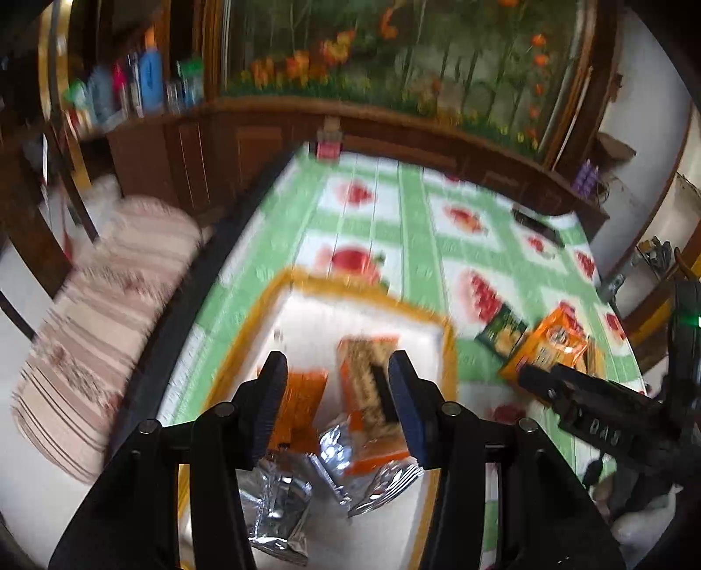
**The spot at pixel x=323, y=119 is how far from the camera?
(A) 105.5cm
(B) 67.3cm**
A

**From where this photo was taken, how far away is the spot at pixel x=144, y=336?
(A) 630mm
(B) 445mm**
B

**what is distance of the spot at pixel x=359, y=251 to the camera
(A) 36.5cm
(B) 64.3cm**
A

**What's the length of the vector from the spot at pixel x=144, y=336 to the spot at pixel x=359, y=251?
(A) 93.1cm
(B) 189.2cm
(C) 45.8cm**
C

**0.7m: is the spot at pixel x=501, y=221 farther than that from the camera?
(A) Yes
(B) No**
B

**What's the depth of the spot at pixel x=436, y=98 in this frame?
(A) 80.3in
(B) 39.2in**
B

